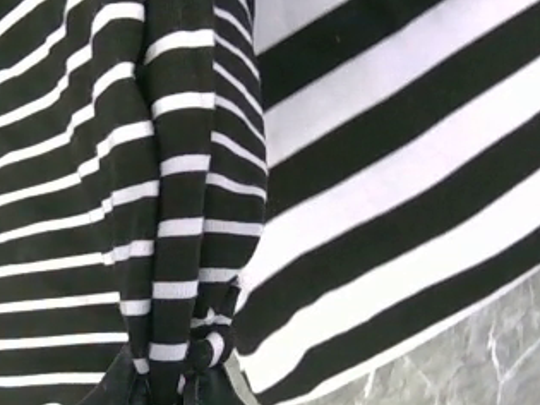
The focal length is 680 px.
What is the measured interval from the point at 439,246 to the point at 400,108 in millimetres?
56

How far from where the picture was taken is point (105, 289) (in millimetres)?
201

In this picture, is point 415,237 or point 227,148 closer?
point 227,148

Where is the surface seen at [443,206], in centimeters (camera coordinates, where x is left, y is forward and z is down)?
(-6.6, 27.1, 0.2)

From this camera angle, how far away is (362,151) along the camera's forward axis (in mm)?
263

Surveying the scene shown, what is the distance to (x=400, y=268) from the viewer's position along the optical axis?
0.272 metres

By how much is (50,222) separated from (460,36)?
16.6 cm

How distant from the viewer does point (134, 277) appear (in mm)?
119

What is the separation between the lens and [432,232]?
0.891 feet

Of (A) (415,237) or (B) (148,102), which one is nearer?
(B) (148,102)

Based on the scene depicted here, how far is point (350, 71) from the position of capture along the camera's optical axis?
0.261 meters

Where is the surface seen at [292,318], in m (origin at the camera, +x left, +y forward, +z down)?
(-0.008, 0.267, 0.046)

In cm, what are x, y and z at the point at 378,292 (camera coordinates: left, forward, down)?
(-4.2, 27.3, 3.6)

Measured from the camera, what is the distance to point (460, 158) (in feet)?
0.889

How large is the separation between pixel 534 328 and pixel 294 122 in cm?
16.9

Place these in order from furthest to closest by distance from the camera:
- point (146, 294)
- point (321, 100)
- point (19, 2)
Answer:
1. point (321, 100)
2. point (19, 2)
3. point (146, 294)

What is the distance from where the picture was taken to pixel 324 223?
0.264m

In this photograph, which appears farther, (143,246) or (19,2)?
(19,2)

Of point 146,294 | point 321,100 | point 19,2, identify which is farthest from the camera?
point 321,100

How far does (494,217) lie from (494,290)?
33 mm

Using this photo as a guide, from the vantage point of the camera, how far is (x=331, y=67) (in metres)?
0.259

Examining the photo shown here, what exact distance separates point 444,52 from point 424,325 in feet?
0.354

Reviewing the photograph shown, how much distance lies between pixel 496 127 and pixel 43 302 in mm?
182
